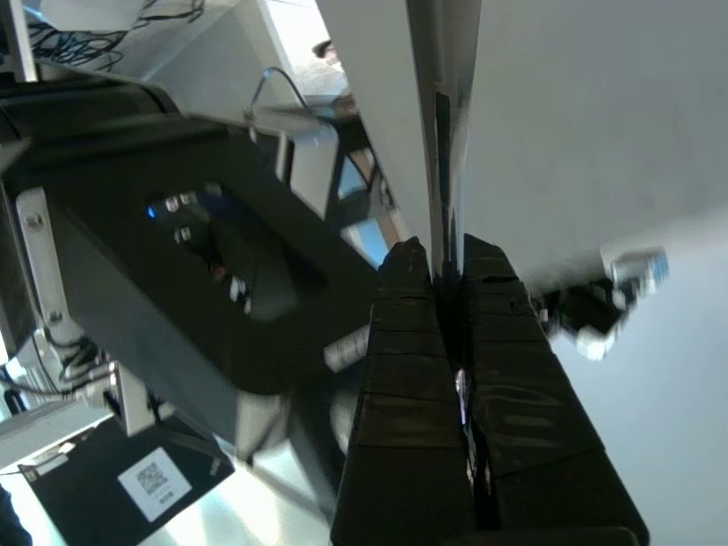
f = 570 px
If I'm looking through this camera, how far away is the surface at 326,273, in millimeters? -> Approx. 370 mm.
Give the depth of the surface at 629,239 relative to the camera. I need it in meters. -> Approx. 0.161 m.
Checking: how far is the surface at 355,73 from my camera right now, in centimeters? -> Approx. 19.7 cm.
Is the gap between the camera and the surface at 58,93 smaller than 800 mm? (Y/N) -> Y.
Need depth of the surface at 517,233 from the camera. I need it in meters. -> Approx. 0.179 m.
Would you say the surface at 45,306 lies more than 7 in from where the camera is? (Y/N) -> Y.
